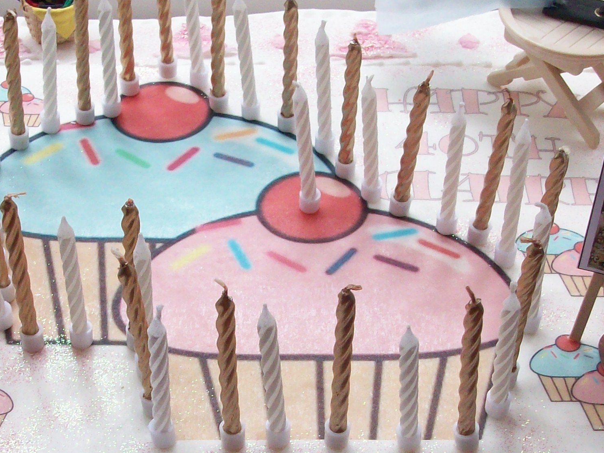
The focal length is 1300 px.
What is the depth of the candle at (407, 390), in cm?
41.7
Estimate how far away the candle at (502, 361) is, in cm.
42.5
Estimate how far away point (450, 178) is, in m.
0.483
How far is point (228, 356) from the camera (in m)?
0.407
